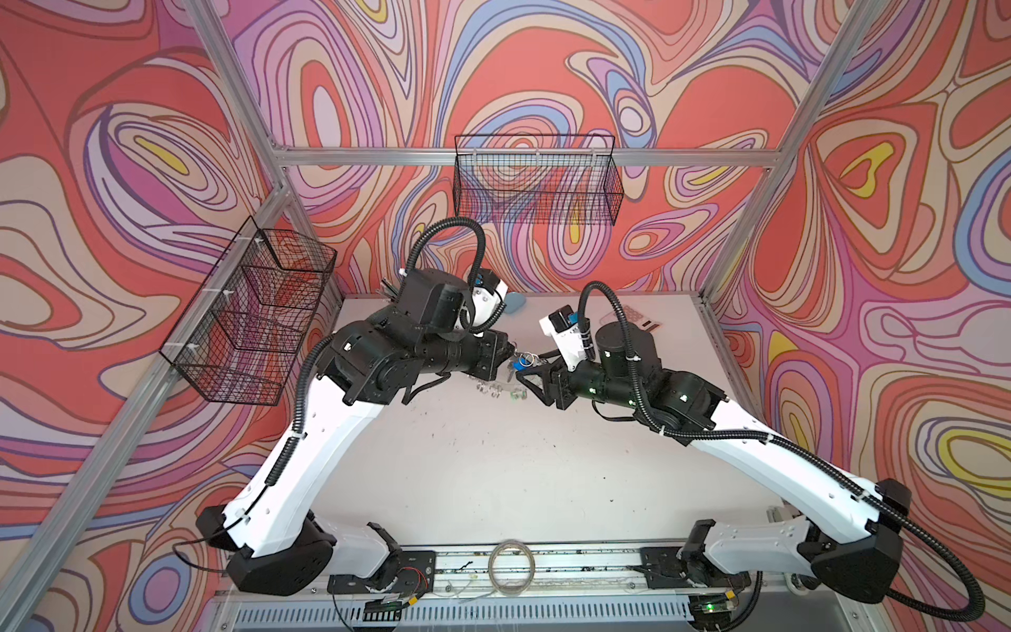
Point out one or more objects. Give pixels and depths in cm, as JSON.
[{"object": "aluminium frame post", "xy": [279, 150], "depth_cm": 89.5}]
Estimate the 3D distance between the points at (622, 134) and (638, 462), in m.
0.774
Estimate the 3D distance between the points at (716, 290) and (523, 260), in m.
0.638
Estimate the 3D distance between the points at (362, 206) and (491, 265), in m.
0.397
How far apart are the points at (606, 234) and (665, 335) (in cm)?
34.4
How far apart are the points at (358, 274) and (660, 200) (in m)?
0.918
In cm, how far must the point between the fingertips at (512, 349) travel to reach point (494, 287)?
11.8
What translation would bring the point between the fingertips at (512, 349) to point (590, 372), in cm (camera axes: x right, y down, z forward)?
11.4, 3.0, -4.8
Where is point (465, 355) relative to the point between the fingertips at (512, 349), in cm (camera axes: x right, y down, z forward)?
-6.2, 0.3, -11.5
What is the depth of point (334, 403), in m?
0.380
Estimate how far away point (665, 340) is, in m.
1.128
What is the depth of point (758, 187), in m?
1.003
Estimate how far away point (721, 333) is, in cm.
121.3
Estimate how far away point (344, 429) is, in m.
0.390
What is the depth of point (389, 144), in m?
0.927
